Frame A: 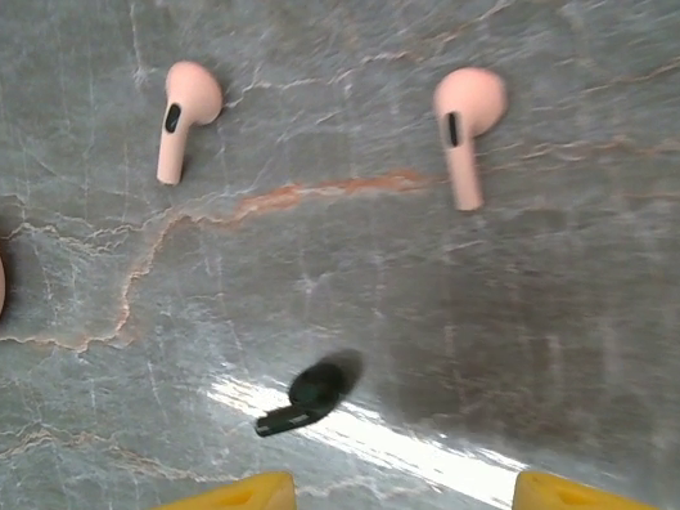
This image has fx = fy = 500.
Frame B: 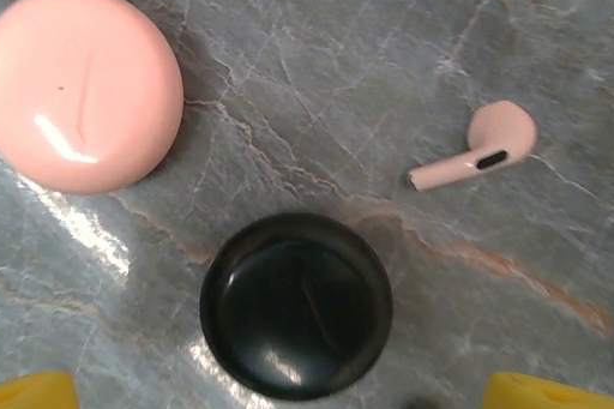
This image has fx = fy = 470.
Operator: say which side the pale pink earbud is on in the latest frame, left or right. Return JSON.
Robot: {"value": "right"}
